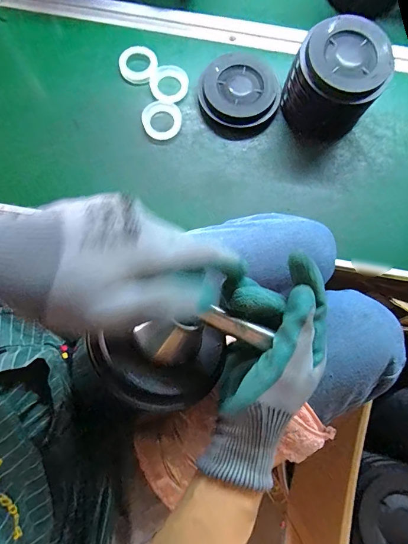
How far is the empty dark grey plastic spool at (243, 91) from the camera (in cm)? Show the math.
Opposite edges: (238, 52), (238, 139)
Physical span ≈ 13.2 cm
Span in pixels = 139 - 52 = 87 px
Focal length ≈ 360 px
Distance = focal length · physical span / span in pixels = 360 · 13.2 / 87 = 54.6 cm
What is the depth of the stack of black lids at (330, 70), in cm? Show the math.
Opposite edges: (366, 18), (306, 138)
Physical span ≈ 18.9 cm
Span in pixels = √((366 - 306)² + (138 - 18)²) = 134 px
Distance = focal length · physical span / span in pixels = 360 · 18.9 / 134 = 50.8 cm
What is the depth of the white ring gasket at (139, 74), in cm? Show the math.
Opposite edges: (118, 65), (157, 65)
Physical span ≈ 6.1 cm
Span in pixels = 157 - 118 = 39 px
Distance = focal length · physical span / span in pixels = 360 · 6.1 / 39 = 56.3 cm
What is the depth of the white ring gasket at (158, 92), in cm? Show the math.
Opposite edges: (149, 84), (188, 84)
Physical span ≈ 6.1 cm
Span in pixels = 188 - 149 = 39 px
Distance = focal length · physical span / span in pixels = 360 · 6.1 / 39 = 56.3 cm
